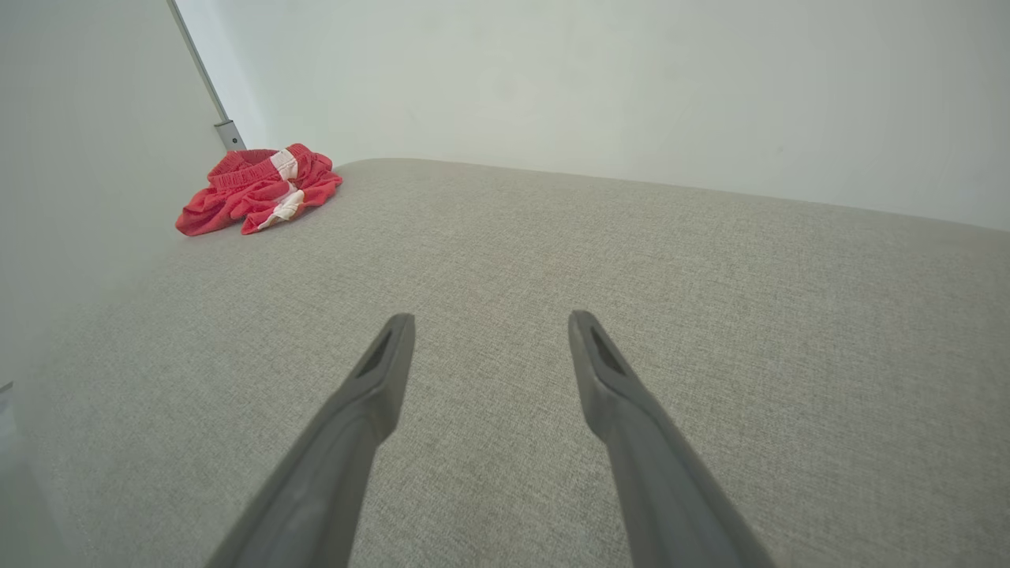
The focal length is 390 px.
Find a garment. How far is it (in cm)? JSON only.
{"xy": [256, 189], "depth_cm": 41.2}
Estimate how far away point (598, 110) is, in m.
0.535
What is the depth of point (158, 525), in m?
0.172
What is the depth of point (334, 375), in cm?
21.9
